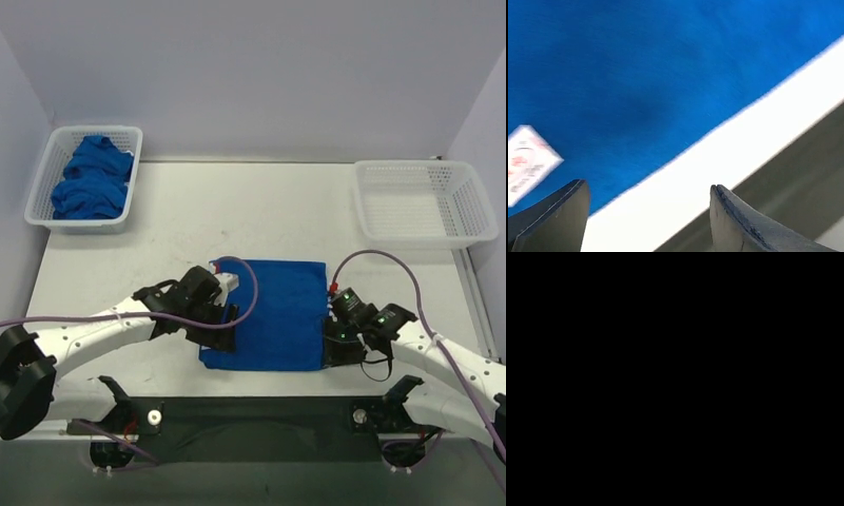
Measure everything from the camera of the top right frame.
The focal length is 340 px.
how far is the small white care label @ <516, 165> away from the gripper tips
Give it in cm. Answer in JSON. -> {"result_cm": 6.9}
